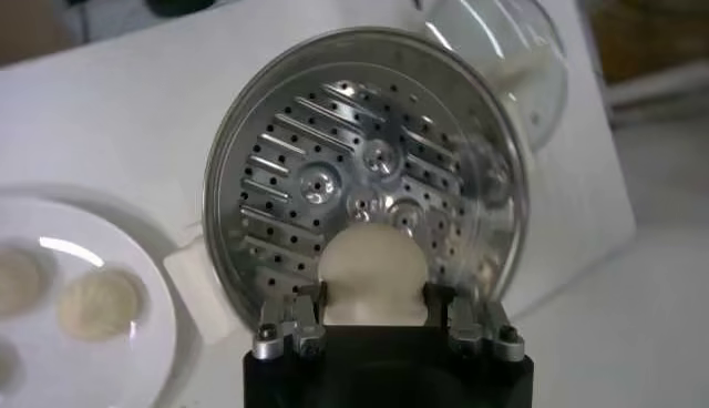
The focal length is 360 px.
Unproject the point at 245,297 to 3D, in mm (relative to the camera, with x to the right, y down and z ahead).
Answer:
(-91, 74, 291)

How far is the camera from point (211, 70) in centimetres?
45.7

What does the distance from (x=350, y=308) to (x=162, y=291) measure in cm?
31.9

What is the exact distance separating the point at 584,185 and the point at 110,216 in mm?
732

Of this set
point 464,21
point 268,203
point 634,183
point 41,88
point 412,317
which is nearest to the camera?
point 412,317

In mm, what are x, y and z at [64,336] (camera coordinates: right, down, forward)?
(-346, 154, 423)

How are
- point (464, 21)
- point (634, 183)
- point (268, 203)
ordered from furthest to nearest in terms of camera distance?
1. point (634, 183)
2. point (464, 21)
3. point (268, 203)

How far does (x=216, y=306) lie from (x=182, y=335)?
0.222 metres

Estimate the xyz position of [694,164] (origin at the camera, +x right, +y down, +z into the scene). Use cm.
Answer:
(82.9, -10.1, 88.9)

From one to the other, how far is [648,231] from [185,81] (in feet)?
2.824

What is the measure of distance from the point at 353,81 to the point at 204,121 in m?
0.221

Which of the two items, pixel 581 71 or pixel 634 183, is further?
pixel 634 183

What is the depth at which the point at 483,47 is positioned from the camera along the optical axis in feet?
1.864

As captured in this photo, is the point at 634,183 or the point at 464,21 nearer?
the point at 464,21

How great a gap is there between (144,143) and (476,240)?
1.323ft

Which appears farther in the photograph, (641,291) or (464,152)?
(641,291)

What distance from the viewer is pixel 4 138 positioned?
399mm

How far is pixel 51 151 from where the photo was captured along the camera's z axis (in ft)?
1.352

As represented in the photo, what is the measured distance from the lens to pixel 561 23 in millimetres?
605

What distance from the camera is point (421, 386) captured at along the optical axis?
0.128 metres

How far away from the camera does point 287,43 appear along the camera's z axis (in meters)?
0.483

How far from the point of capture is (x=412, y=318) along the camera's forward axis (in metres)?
0.226

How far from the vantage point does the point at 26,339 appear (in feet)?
1.355
